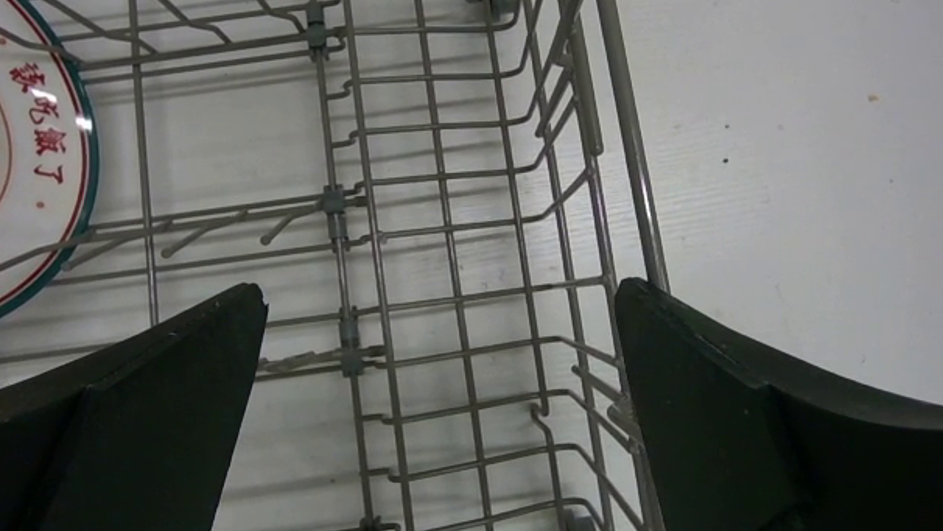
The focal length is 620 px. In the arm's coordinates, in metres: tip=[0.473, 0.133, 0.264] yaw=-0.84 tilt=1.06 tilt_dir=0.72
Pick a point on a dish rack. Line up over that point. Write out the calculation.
Dish rack: pixel (307, 117)
Spot straight below the gripper: (449, 315)
Offset right in the picture ≈ -0.089 m
Offset up in the picture ≈ 0.124 m
Picture right, in the arm's axes = (cos(yaw), sin(yaw)) = (cos(-0.84), sin(-0.84)) = (0.667, -0.745)
Picture up, in the arm's axes = (-sin(yaw), cos(yaw)) = (0.745, 0.667)
Move = offset right × picture right + offset up × picture up = -0.089 × (0.667, -0.745) + 0.124 × (0.745, 0.667) = (0.033, 0.149) m
Goal = tip + move = (0.473, 0.133) + (0.033, 0.149) = (0.506, 0.282) m
Distance to move = √(0.033² + 0.149²) = 0.153 m
Lined up before moving (within 0.02 m)? 0.153 ≥ 0.02, so no
